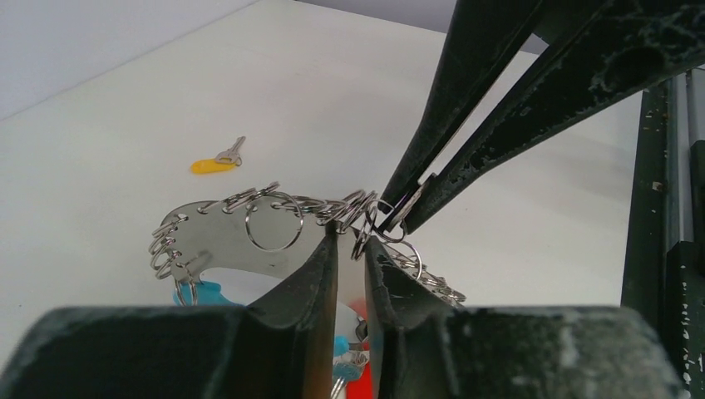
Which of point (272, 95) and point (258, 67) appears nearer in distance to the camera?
point (272, 95)

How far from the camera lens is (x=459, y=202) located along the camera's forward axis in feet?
1.156

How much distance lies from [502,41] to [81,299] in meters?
0.342

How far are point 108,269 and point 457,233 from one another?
0.996 feet

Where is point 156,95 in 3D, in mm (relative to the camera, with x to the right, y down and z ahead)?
(-270, -146, 484)

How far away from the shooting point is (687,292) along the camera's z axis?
11.23 inches

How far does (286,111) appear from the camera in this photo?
0.457 metres

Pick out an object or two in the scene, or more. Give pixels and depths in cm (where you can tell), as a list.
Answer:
- yellow-tagged key [219,163]: 38.7 cm
- keyring [212,237]

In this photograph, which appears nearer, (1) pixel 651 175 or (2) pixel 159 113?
(1) pixel 651 175

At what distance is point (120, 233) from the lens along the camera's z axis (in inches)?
12.83

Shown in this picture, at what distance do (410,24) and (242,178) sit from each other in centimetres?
49.6

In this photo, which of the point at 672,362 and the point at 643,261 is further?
the point at 643,261

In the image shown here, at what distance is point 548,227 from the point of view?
331 mm

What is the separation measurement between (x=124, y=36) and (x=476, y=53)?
625 millimetres

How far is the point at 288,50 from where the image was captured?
0.576 metres

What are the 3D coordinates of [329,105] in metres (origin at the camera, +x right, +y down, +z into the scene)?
(-0.033, -0.125, 0.466)

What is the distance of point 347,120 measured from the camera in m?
0.445

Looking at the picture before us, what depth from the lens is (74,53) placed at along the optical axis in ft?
1.589
